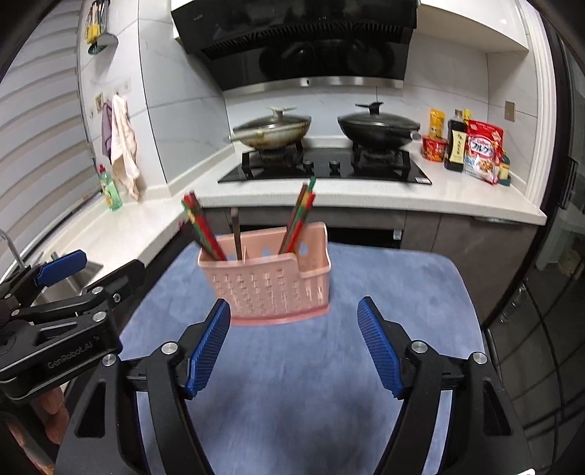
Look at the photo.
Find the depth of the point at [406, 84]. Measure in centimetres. Around 78.5 cm.
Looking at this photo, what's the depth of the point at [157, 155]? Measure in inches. Around 25.7 in.
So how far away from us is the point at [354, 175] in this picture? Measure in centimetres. Around 70.9 cm.
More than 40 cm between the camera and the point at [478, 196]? Yes.
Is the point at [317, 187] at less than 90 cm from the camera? Yes.
